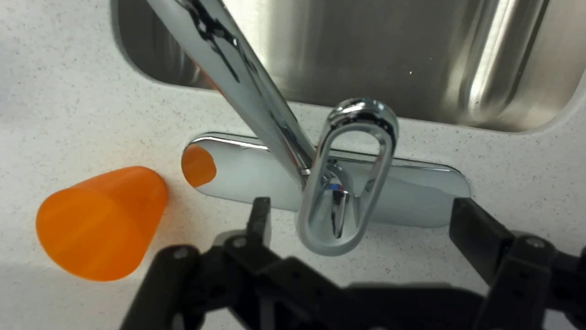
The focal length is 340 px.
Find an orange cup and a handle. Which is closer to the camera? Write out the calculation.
Orange cup: pixel (101, 224), depth ~ 28.4 cm
Handle: pixel (350, 220), depth ~ 19.9 cm
Depths: 19.9 < 28.4
Closer: handle
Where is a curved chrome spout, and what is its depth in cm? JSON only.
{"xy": [247, 87], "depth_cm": 16.7}
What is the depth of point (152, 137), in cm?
29.5
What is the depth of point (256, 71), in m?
0.164
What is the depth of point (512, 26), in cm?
36.4
